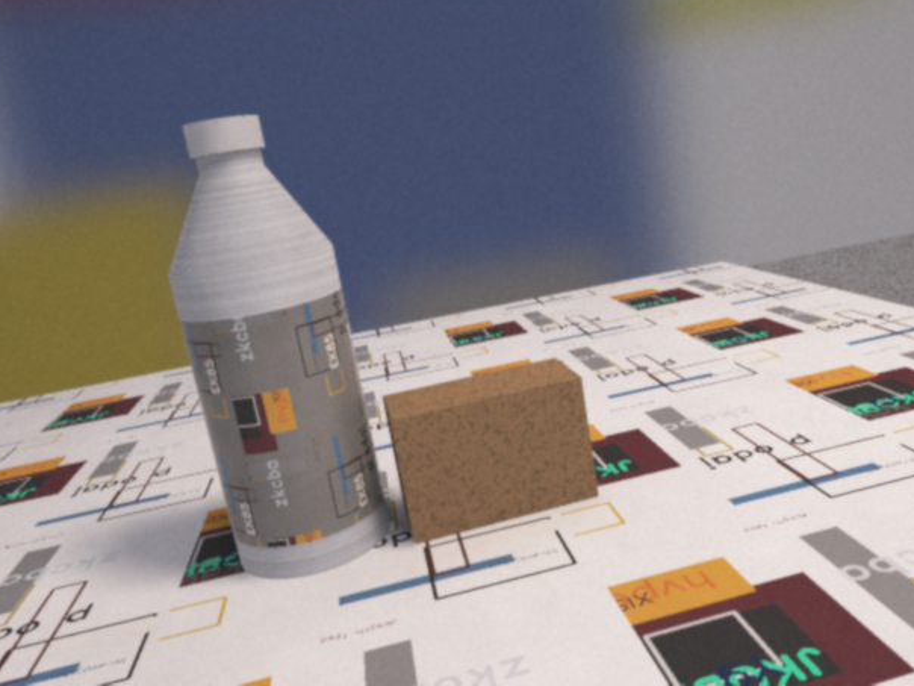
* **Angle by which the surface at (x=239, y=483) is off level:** 90°
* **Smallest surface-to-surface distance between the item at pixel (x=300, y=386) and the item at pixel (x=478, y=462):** 0.8 cm
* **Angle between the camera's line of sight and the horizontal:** 13°
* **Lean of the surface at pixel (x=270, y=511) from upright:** 0°
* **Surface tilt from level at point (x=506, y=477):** 90°
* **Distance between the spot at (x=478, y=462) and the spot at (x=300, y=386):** 8.4 cm
